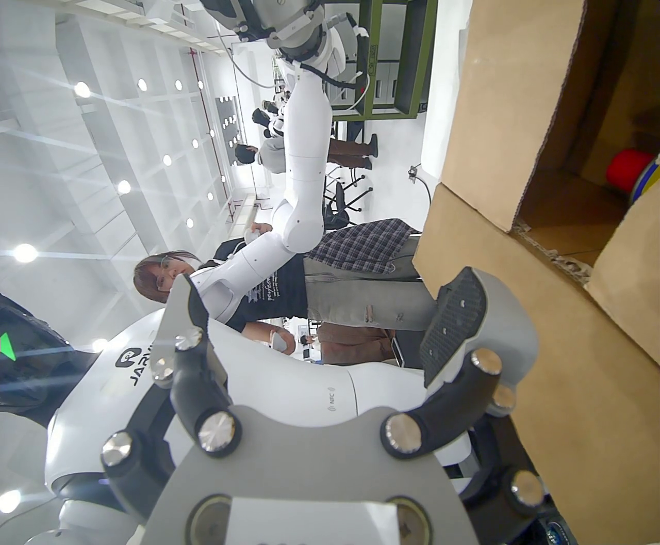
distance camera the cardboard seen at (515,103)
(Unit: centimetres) Around 16.1 centimetres
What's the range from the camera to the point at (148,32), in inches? Around 169.9 inches
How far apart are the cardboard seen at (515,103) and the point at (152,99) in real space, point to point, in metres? Around 6.394 metres
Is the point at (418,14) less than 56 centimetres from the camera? No
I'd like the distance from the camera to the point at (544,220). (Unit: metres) Around 0.192 metres
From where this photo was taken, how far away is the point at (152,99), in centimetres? Around 457.5 centimetres
